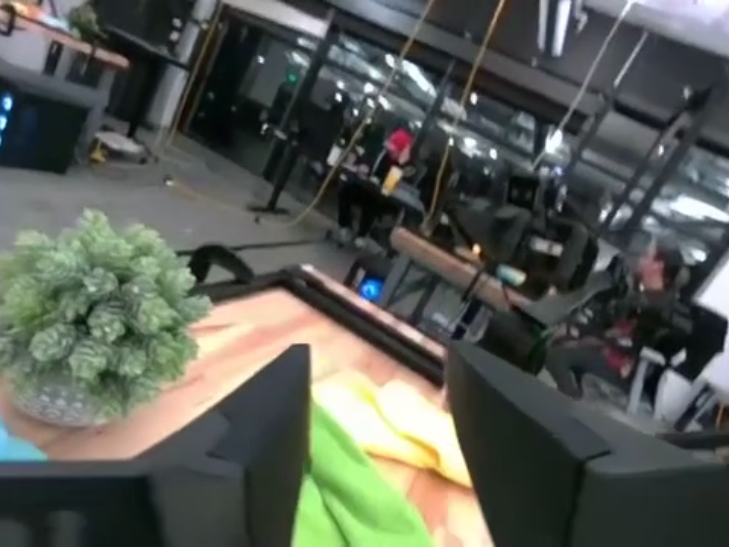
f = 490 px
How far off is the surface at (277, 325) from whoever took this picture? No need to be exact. 68 cm
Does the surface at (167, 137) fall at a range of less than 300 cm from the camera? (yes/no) no
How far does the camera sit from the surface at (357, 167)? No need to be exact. 454 cm
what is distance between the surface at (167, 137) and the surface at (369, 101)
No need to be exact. 199 cm
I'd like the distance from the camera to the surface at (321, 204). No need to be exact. 465 cm
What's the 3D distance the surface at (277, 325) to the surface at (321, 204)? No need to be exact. 405 cm
